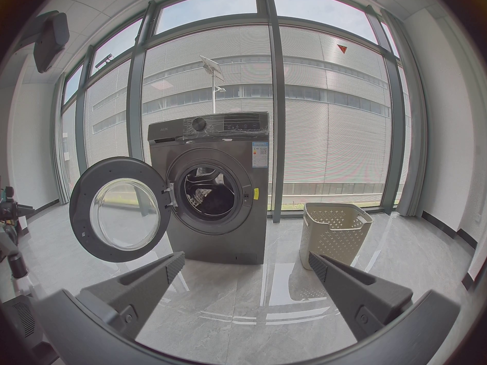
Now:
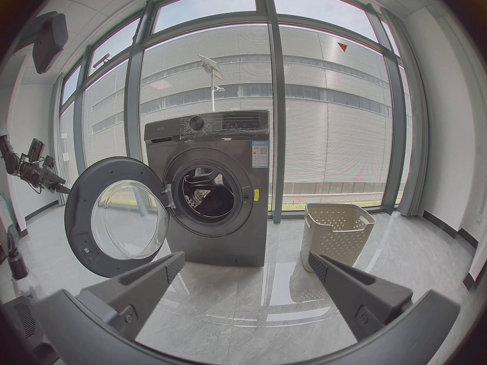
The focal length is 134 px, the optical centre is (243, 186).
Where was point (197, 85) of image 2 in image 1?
[198, 86]
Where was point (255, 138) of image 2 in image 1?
[255, 139]
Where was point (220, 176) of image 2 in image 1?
[221, 175]
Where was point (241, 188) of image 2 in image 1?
[242, 187]
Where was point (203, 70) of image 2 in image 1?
[204, 71]
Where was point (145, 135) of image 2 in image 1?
[149, 135]
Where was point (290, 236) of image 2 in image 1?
[289, 235]
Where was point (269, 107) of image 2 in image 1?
[269, 108]
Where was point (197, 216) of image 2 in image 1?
[198, 214]
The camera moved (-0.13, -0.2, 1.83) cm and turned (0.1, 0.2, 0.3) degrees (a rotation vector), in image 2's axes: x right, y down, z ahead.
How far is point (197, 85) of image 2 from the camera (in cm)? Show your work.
Match in image 1: (198, 86)
Lens distortion: too large to triangulate
Depth ≈ 103.3 cm
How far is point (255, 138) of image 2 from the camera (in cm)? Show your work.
Match in image 1: (255, 139)
Lens distortion: small
Corrected for the turn = (255, 139) rotated by (-0.1, -0.2, -0.3) degrees = (254, 139)
Disparity in x = 254 - 255 = -1 px, too small to triangulate
Depth ≈ 51.6 cm
